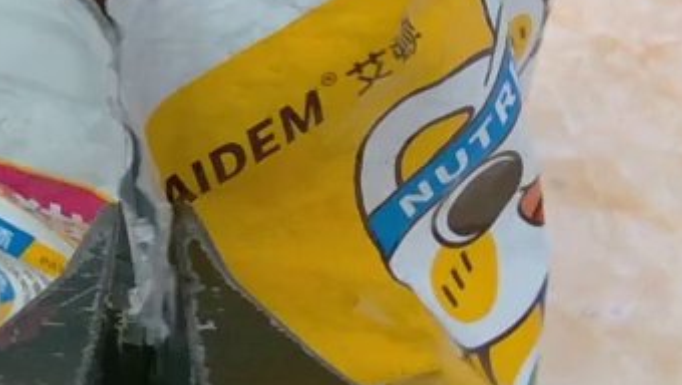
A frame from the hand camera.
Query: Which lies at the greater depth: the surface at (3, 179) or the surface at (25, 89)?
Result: The surface at (3, 179)
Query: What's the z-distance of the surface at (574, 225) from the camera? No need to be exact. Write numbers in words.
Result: Forty-five centimetres
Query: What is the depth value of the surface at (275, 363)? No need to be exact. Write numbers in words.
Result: Eight centimetres
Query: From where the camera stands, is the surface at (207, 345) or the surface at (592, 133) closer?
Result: The surface at (207, 345)
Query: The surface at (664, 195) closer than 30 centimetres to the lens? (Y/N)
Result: N
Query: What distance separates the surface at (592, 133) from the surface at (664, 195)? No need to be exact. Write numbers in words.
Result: Four centimetres
